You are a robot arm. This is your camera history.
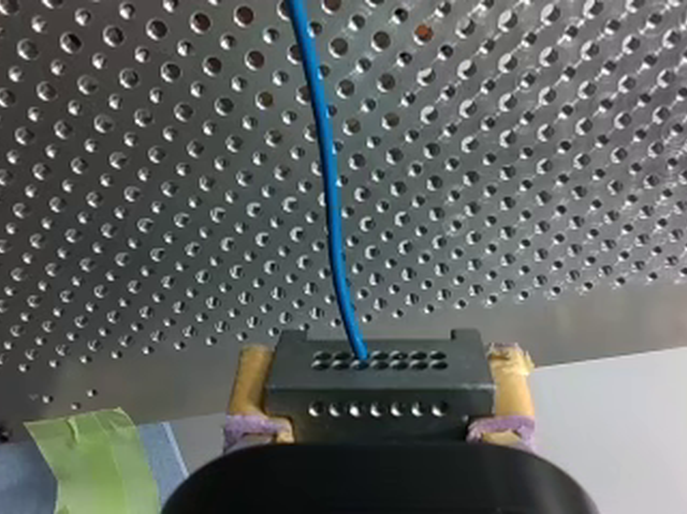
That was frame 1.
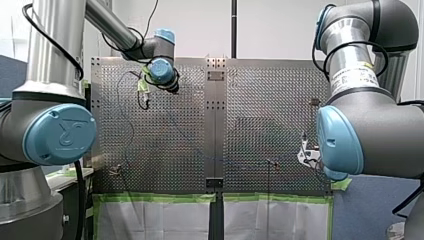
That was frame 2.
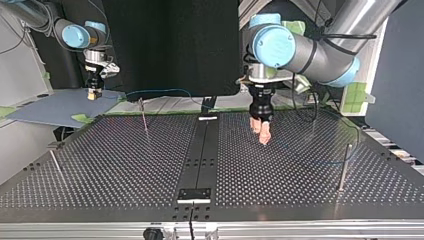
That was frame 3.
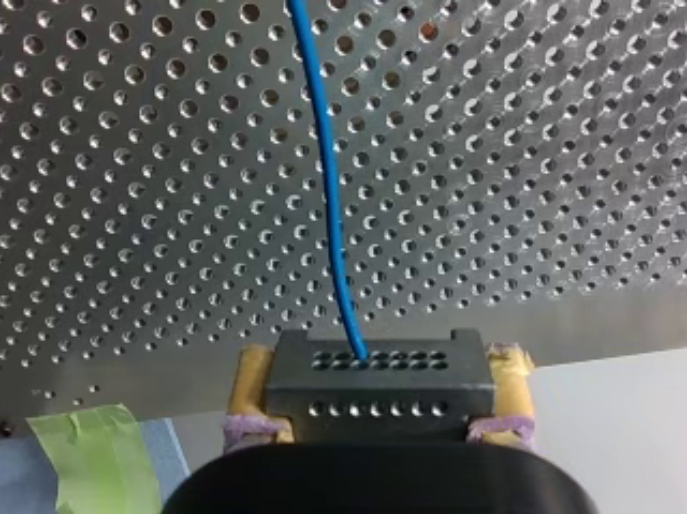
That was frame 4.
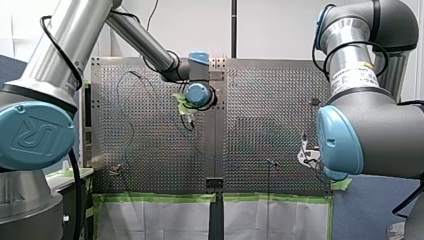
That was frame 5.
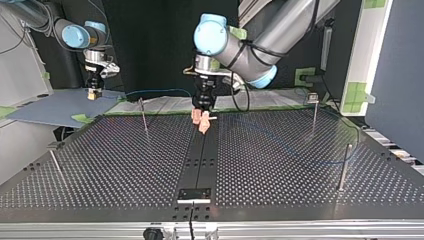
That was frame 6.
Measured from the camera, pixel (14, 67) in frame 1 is 31.1 centimetres away.
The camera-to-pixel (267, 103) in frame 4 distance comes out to 32.6 centimetres.
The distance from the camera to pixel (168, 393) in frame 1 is 43.7 centimetres.
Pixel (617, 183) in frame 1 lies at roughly 35.8 centimetres from the camera.
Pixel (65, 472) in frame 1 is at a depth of 47.1 centimetres.
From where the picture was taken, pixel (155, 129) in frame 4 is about 33.0 centimetres away.
